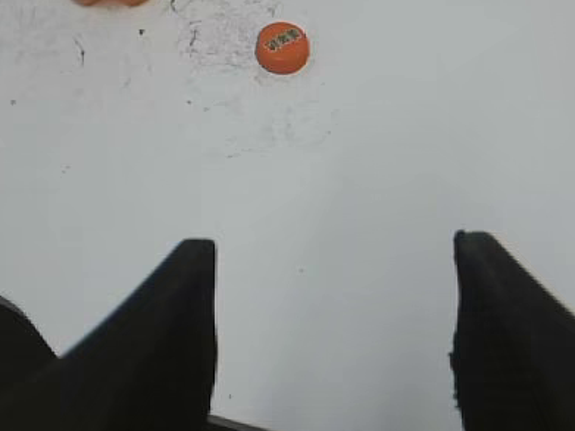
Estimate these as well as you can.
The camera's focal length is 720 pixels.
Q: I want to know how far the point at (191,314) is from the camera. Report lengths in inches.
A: 4.0 inches.
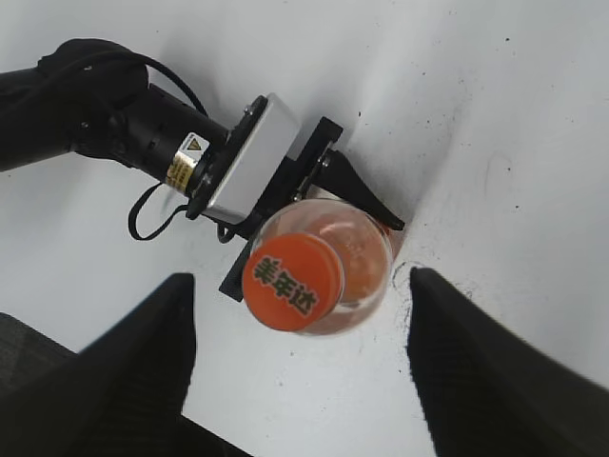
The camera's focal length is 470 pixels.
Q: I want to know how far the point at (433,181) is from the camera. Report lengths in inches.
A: 14.0 inches.
